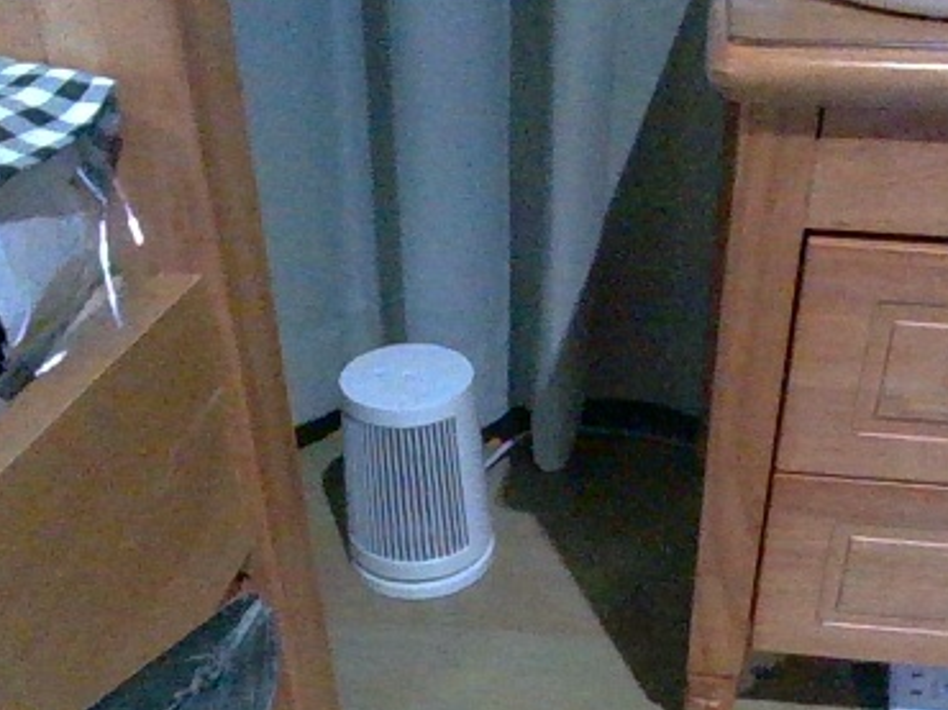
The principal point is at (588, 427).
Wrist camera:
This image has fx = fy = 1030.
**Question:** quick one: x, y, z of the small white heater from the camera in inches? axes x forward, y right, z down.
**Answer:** (33.8, -5.7, 1.3)

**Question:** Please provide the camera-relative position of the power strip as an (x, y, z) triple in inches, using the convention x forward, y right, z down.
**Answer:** (31.4, 10.6, 8.3)

